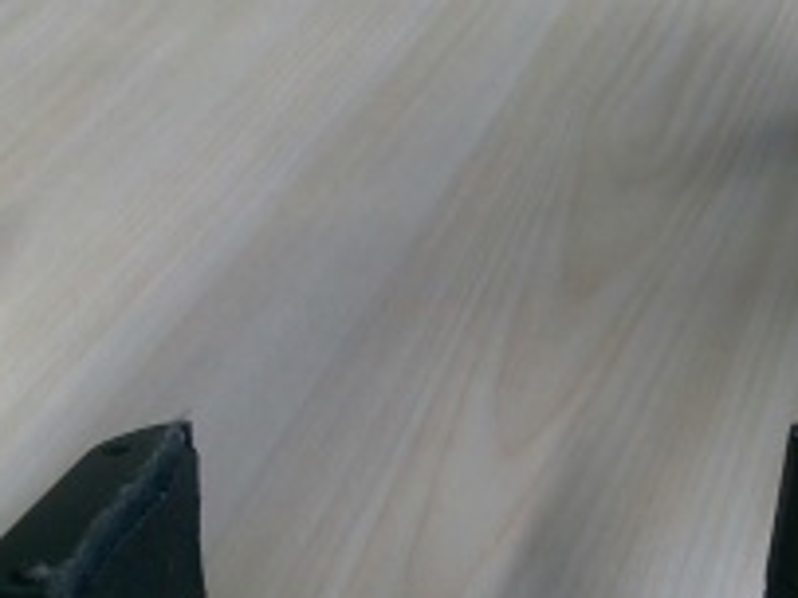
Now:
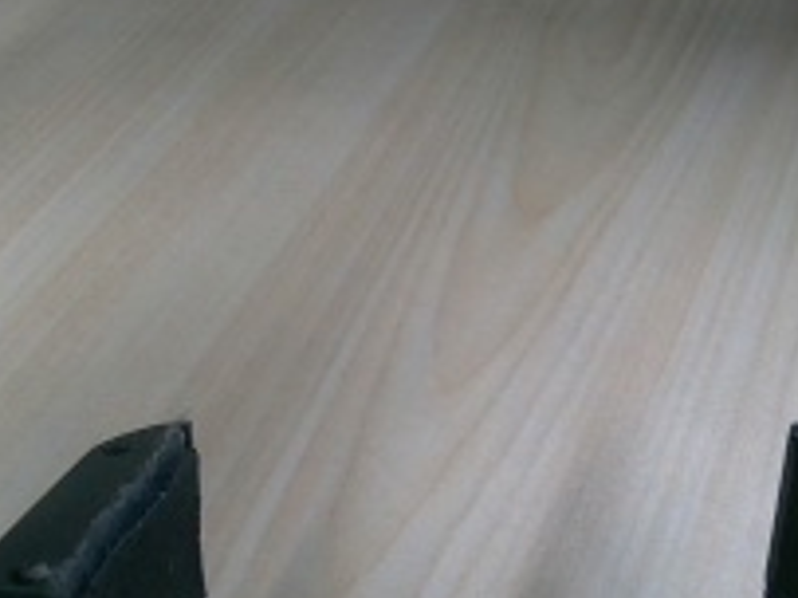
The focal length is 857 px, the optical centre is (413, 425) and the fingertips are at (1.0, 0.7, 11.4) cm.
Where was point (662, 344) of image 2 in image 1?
[703, 408]
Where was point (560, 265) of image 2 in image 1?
[608, 337]
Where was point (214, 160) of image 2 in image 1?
[294, 245]
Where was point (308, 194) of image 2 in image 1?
[379, 274]
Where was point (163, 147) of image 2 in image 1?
[249, 233]
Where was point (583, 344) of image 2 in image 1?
[631, 407]
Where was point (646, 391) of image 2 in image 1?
[691, 451]
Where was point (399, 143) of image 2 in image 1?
[459, 227]
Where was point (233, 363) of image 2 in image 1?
[317, 426]
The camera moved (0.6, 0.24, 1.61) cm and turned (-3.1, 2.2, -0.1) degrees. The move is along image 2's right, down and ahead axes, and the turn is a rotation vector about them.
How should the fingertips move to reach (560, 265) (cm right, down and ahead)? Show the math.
Same point in image 1: (608, 337)
Lens distortion: small
Without the rotation = (608, 337) rotated by (3.1, -2.2, 0.1) degrees = (575, 291)
Parallax in y = 291 − 265 = 26 px
Pixels from centre = 291 − 425 = -134 px
Depth = (focal length × move down − pixels from centre × move ahead) / parallax = (857 × 0.24 − (-134) × 1.61) / 26 = (205.68 − (-215.74)) / 26 = 421.42 / 26 = 16.2 cm
Right of the camera = (x − centre x) × depth / focal length = (560 − 413) × 16.2 / 857 = 2.8 cm
Down from the camera = (y − centre y) × depth / focal length = (265 − 425) × 16.2 / 857 = -3.0 cm
From the fingertips = (right, down, depth) − fingertips = (2.8, -3.0, 16.2) − (1.0, 0.7, 11.4) = (1.8, -3.7, 4.8) cm
Would the fingertips close on that exact spot? no
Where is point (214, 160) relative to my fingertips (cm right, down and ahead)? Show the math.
Same point in image 1: (294, 245)
Lens distortion: small
Without the rotation = (294, 245) rotated by (3.1, -2.2, 0.1) degrees = (259, 194)
Parallax in x = 259 − 214 = 45 px
Pixels from centre = 259 − 413 = -154 px
Depth = (focal length × move right − pixels from centre × move ahead) / parallax = (857 × 0.6 − (-154) × 1.61) / 45 = (514.2 − (-247.94)) / 45 = 762.14 / 45 = 16.9 cm
Right of the camera = (x − centre x) × depth / focal length = (214 − 413) × 16.9 / 857 = -3.9 cm
Down from the camera = (y − centre y) × depth / focal length = (160 − 425) × 16.9 / 857 = -5.2 cm
From the fingertips = (right, down, depth) − fingertips = (-3.9, -5.2, 16.9) − (1.0, 0.7, 11.4) = (-4.9, -5.9, 5.5) cm
Would the fingertips close on that exact spot? no
